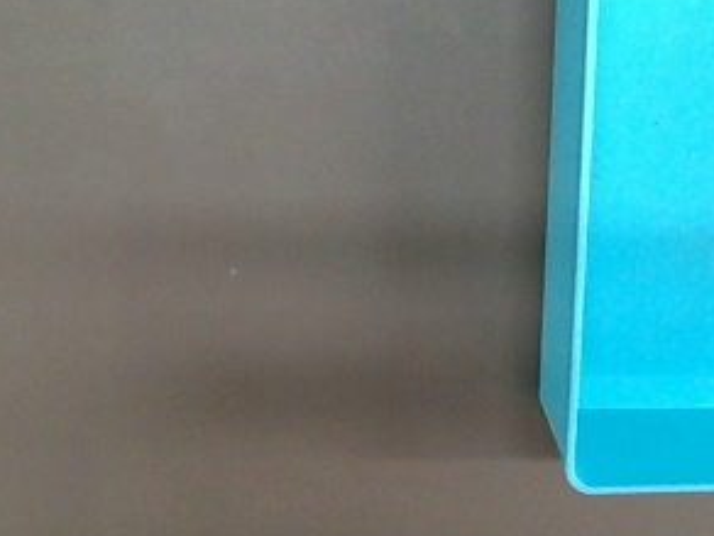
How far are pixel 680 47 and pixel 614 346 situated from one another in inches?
7.15

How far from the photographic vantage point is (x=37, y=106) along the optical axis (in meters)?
0.55

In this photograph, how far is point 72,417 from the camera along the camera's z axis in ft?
1.92

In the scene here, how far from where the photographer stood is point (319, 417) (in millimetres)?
593

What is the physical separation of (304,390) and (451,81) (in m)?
0.21

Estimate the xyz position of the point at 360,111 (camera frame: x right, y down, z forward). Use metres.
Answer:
(0.002, -0.092, 0.558)

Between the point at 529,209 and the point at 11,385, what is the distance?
337 millimetres

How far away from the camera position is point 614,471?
0.52m

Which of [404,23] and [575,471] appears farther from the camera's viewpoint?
[404,23]

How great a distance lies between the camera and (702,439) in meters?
0.56

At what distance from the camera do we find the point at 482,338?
58.8cm

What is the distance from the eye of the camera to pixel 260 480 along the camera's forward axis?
0.60 m

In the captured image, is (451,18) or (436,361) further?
(436,361)

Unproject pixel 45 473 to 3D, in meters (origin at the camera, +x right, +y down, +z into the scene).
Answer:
(-0.199, 0.131, 0.592)

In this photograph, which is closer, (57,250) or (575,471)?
(575,471)

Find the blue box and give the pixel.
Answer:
(573, 165)

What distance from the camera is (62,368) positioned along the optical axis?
1.902ft

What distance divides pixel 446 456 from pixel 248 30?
0.29 meters
